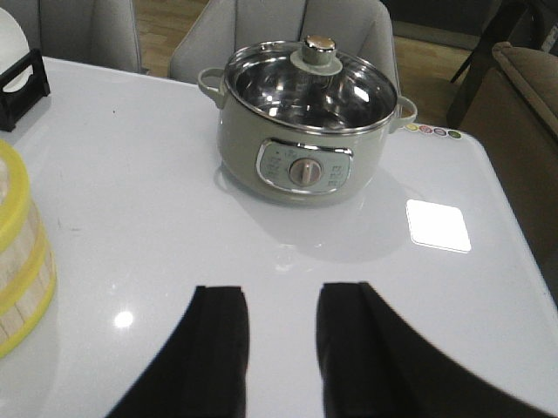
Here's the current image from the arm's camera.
Operator: What distance is pixel <270, 300> from the camera at, in cm? Format: JSON
Robot: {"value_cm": 49.1}
Operator: From this vantage point, how far off is pixel <228, 17>, in cm? Format: JSON
Robot: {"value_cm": 87.9}
Operator: Is it the case that pixel <547, 380> is closer to the camera than pixel <144, 406>? Format: JSON
Robot: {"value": false}
Operator: Depth reading at pixel <275, 327>, in cm? Format: JSON
Robot: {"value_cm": 46.5}
Operator: What's the depth to pixel <436, 167>, in cm? Format: JSON
Robot: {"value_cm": 74.1}
Operator: At what distance from the camera does pixel <323, 80> appear, in cm? Format: JSON
Robot: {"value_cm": 56.2}
